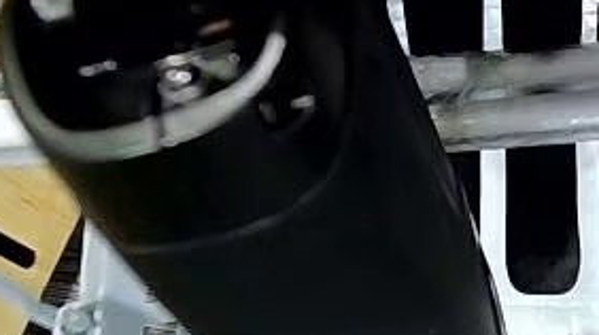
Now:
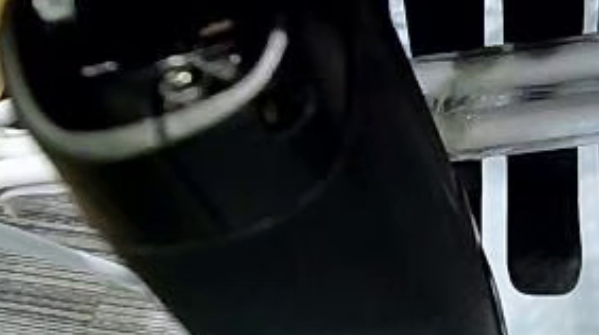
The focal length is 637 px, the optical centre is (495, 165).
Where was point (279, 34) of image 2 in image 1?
on the gripper
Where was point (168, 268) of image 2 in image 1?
on the gripper
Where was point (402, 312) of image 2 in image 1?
on the gripper
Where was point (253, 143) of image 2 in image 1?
on the gripper
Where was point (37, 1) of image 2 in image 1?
on the gripper
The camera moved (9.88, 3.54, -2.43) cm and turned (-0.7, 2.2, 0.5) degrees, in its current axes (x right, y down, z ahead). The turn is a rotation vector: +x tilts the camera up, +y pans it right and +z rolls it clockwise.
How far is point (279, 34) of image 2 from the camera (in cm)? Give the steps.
Match in image 1: it moves with the camera, so can't triangulate
Depth by eye ≈ 5.7 cm
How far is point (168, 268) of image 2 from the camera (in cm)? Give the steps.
Match in image 1: it moves with the camera, so can't triangulate
Depth by eye ≈ 6.2 cm
